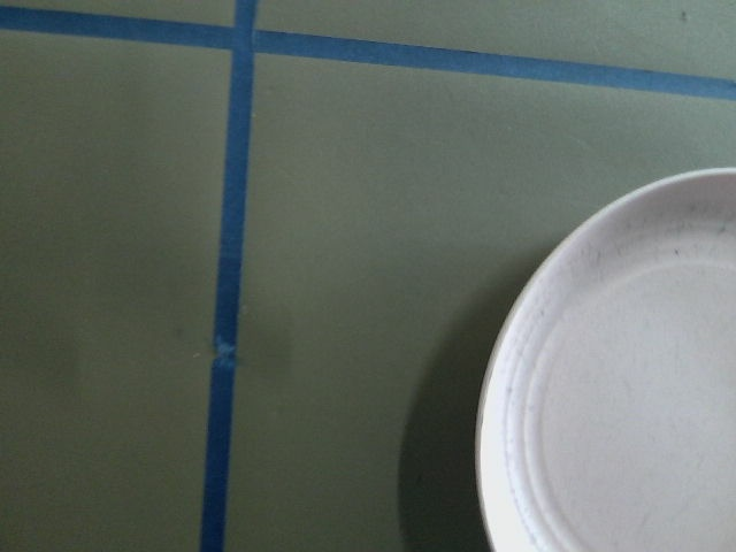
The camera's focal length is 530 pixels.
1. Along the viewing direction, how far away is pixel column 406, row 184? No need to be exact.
24 cm
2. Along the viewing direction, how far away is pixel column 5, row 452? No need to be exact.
22 cm
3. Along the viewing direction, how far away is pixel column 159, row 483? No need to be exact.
23 cm
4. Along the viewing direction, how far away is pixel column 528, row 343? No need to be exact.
23 cm
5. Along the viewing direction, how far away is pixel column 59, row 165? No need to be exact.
22 cm
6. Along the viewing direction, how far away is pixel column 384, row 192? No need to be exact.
24 cm
